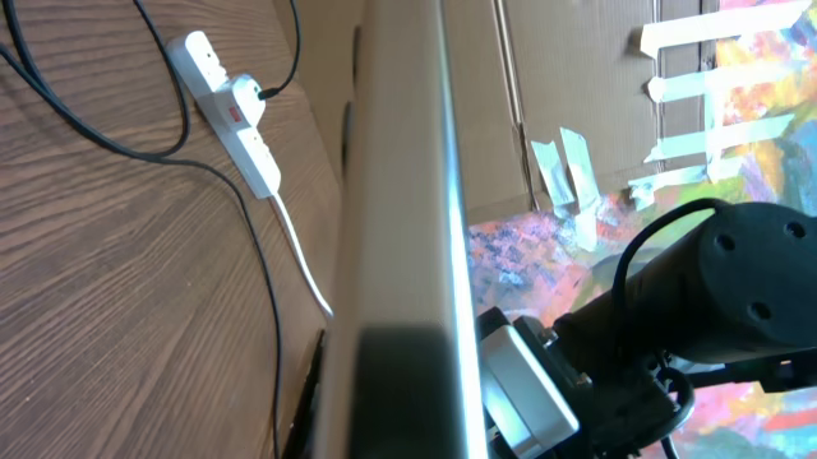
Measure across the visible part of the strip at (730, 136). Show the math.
True size ≈ 31.2 cm
Opposite edges: (651, 152), (786, 125)
Size in pixels = √((786 − 651)² + (152 − 125)²) = 138 px
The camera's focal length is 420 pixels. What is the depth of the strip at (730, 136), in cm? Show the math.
Depth = focal length × true size ÷ size in pixels = 420 × 31.2 ÷ 138 = 95.0 cm
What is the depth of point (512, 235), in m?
1.06
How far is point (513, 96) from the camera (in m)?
0.91
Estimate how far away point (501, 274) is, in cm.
110.9
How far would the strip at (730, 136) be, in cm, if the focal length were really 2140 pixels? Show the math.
Depth = focal length × true size ÷ size in pixels = 2140 × 31.2 ÷ 138 = 483.8 cm
